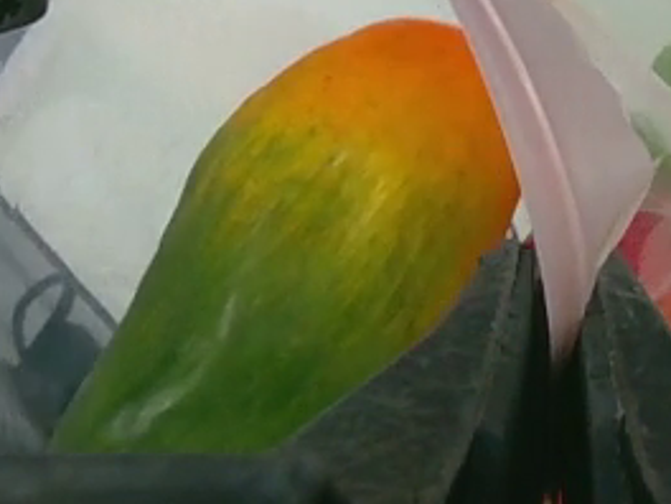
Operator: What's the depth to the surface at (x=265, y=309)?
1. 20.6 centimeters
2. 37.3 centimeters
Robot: 1
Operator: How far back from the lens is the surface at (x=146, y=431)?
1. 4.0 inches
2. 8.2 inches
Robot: 2
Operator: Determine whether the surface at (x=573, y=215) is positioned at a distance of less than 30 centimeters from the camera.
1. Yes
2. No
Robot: 1
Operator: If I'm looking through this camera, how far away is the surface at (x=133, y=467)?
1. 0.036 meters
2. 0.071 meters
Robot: 1
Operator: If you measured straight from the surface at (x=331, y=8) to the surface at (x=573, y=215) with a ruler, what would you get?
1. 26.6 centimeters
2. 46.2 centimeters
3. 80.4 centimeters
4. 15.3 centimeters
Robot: 2
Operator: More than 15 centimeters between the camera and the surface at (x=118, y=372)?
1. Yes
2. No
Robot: 1
